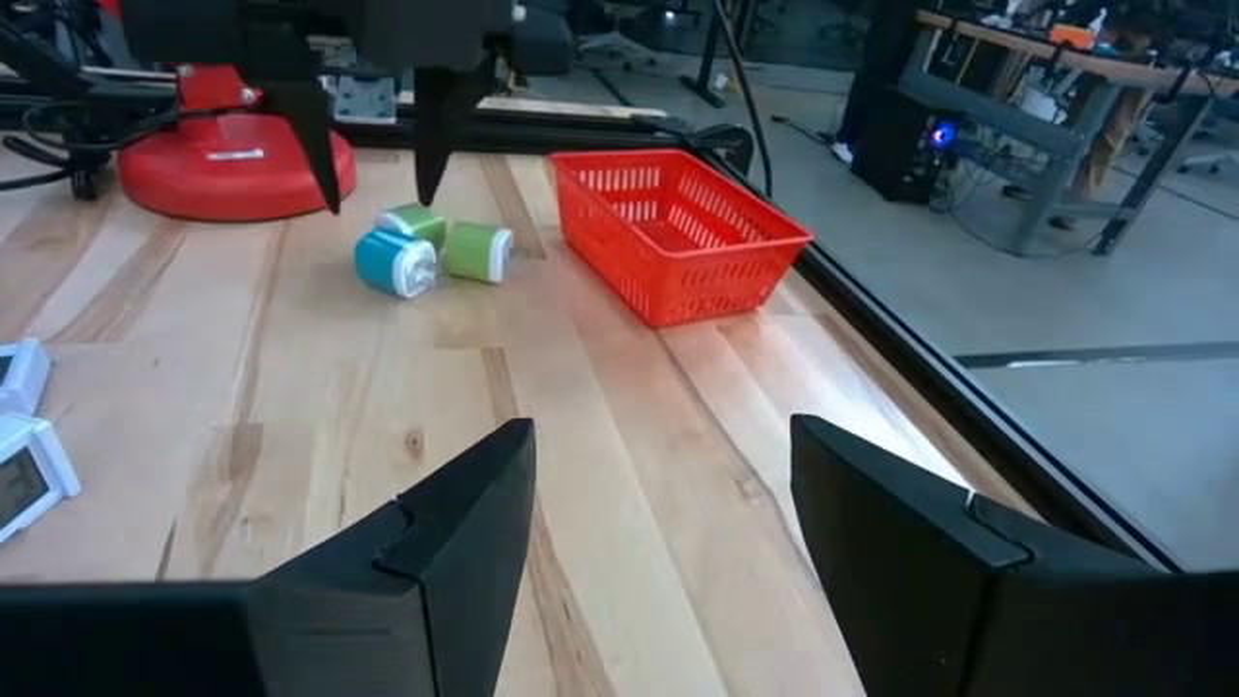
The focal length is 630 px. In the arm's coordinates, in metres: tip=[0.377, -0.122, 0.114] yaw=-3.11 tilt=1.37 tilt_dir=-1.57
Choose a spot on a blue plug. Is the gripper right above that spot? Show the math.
Blue plug: pixel (397, 262)
Spot straight below the gripper: below the picture
Offset right in the picture ≈ -0.120 m
Offset up in the picture ≈ 0.234 m
Picture right, in the arm's axes = (cos(yaw), sin(yaw)) = (cos(-3.11), sin(-3.11)) = (-1.000, -0.032)
Picture up, in the arm's axes = (-sin(yaw), cos(yaw)) = (0.032, -1.000)
Move = offset right × picture right + offset up × picture up = -0.120 × (-1.000, -0.032) + 0.234 × (0.032, -1.000) = (0.127, -0.230) m
Target = tip + move = (0.377, -0.122) + (0.127, -0.230) = (0.504, -0.352) m
Length of the move = √(0.127² + (-0.230)²) = 0.263 m
Lined up (within 0.02 m)? 0.263 ≥ 0.02, so no
